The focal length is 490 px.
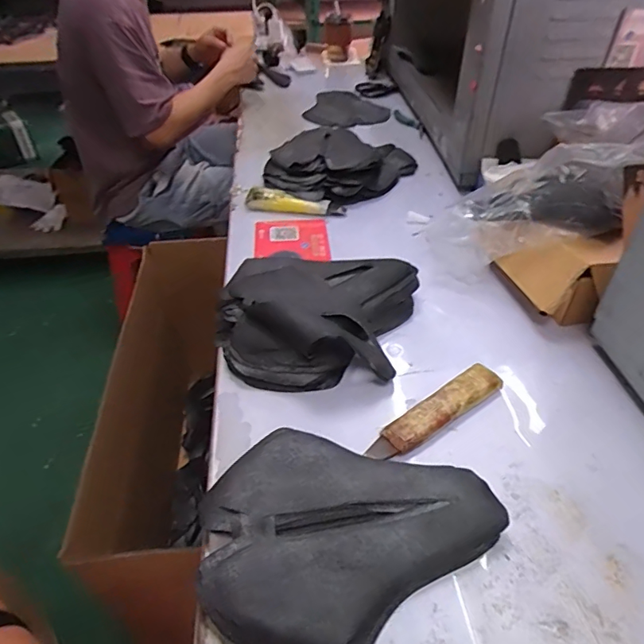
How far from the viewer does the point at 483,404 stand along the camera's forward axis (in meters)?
0.557

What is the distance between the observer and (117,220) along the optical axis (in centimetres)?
138.8

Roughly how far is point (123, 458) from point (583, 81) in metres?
1.399

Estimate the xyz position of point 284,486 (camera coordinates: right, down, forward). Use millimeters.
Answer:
(-34, 150, 450)

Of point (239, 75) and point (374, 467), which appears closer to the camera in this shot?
point (374, 467)

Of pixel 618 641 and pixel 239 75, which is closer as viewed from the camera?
pixel 618 641

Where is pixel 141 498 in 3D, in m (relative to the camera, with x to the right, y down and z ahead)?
(-0.493, 0.483, 1.355)

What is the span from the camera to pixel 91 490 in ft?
4.427

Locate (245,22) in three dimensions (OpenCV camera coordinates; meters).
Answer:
(-0.273, -1.064, 1.758)

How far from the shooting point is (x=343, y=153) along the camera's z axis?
2.984 ft

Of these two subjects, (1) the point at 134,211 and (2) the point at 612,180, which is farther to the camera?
(1) the point at 134,211

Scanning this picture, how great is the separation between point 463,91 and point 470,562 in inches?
29.30

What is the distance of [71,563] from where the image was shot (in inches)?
27.40

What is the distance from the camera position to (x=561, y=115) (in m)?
0.775

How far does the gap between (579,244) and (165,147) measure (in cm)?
101.2

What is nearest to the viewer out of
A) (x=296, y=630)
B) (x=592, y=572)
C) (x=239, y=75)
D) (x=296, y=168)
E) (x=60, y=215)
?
(x=296, y=630)

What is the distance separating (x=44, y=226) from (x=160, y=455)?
1.299 m

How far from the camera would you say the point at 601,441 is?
52.2cm

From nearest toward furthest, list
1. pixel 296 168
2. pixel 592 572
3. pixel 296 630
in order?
pixel 296 630 → pixel 592 572 → pixel 296 168

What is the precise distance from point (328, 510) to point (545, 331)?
15.58 inches

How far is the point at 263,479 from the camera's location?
0.455 meters

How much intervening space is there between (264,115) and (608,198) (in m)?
0.797

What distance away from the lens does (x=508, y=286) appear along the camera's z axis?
2.272ft
